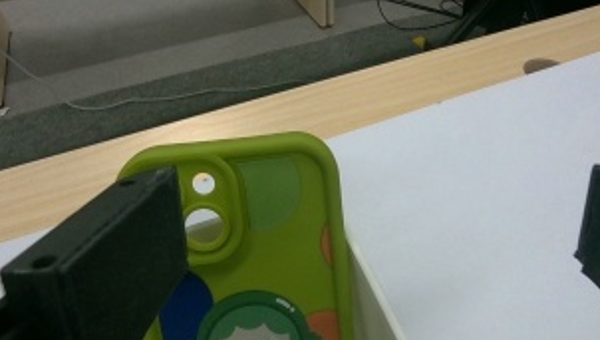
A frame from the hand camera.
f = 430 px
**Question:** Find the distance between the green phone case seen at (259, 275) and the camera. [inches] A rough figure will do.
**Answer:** 6 inches

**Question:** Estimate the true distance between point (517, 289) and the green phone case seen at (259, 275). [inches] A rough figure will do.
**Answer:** 6 inches

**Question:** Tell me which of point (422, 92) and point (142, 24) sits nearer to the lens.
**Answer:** point (422, 92)

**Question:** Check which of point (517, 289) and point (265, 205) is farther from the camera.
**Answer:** point (517, 289)

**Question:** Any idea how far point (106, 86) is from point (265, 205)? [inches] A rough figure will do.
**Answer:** 62 inches

